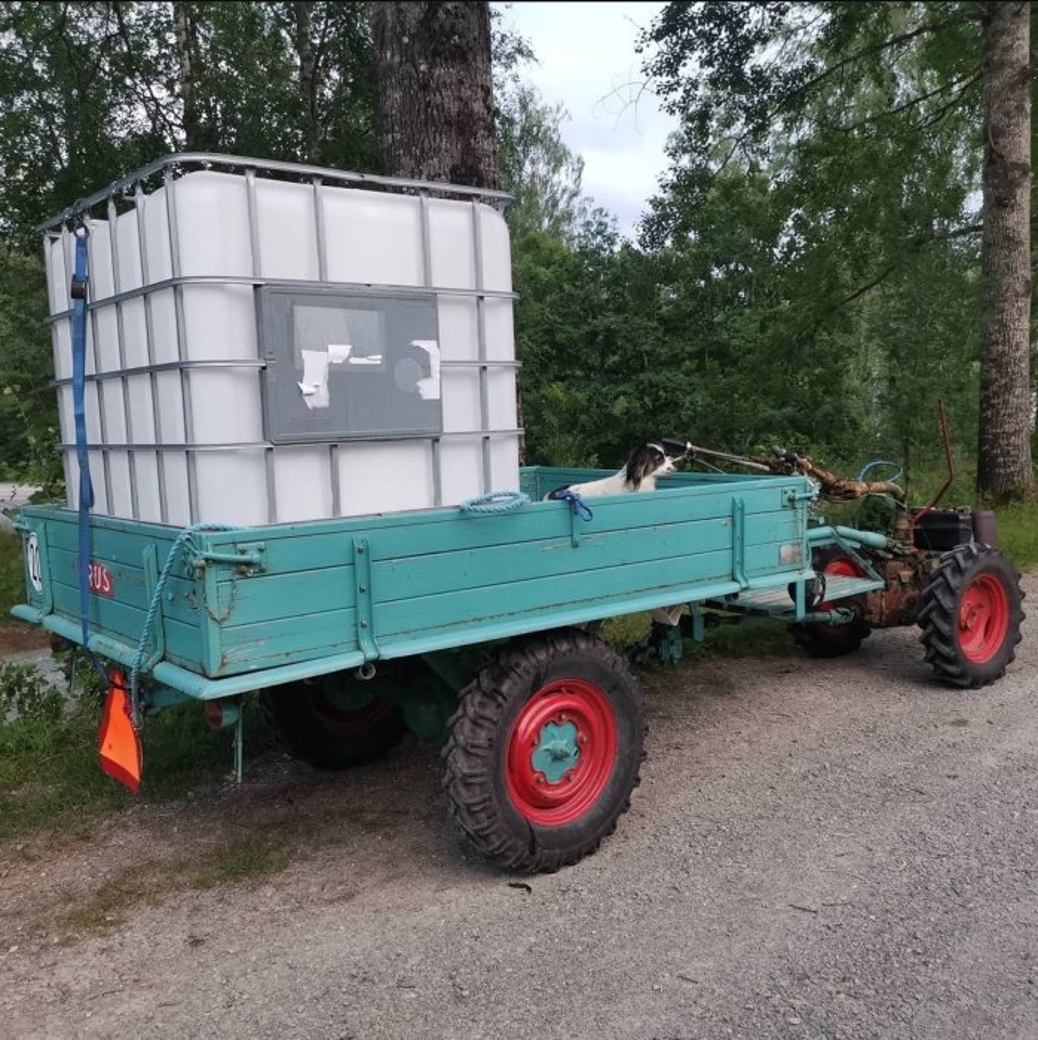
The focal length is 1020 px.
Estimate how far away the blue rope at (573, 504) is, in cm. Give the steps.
Endpoints: (552, 491), (593, 517)
Real size ~ 18.3 cm
Size in pixels = sqrt((593 - 552)**2 + (517 - 491)**2) = 49 px
Depth = focal length * real size / size in pixels = 1020 * 18.3 / 49 = 380.9 cm
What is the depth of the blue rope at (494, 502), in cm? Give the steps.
Endpoints: (458, 507), (530, 497)
Real size ~ 26.0 cm
Size in pixels = sqrt((530 - 458)**2 + (507 - 497)**2) = 73 px
Depth = focal length * real size / size in pixels = 1020 * 26.0 / 73 = 363.3 cm
